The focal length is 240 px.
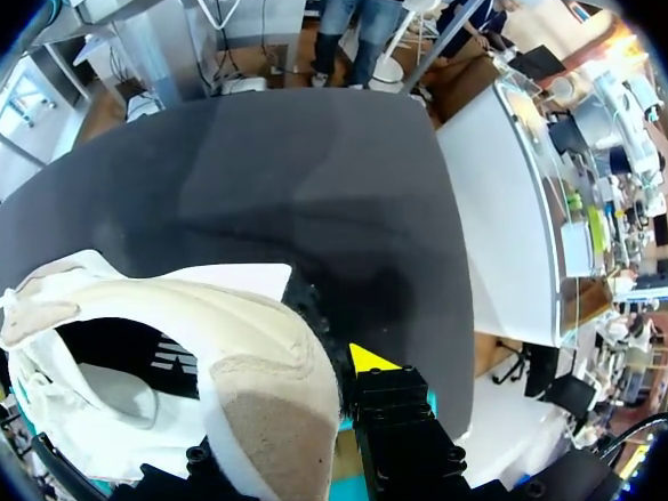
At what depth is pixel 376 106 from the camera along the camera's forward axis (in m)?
0.511

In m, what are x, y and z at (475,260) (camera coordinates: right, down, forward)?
(0.696, 0.049, 1.044)

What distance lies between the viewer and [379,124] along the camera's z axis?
506 millimetres

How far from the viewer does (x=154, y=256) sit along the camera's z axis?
1.193 ft

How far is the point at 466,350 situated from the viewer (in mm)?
496

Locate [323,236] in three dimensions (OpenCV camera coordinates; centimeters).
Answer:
(-1.9, -2.5, 44.4)

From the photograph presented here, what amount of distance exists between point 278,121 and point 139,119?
0.355 m

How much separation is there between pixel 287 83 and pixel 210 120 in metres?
1.129

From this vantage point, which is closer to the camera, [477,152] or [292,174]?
[292,174]

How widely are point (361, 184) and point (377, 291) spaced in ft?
0.706

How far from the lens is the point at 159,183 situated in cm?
37.7

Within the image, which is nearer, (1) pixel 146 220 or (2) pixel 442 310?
(1) pixel 146 220

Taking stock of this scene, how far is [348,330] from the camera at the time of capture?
17.11 inches

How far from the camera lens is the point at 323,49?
1090 mm

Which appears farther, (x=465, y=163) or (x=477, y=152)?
(x=465, y=163)

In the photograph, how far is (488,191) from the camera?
894 mm

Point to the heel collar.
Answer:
[267,402]

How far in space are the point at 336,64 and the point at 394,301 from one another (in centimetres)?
173.3
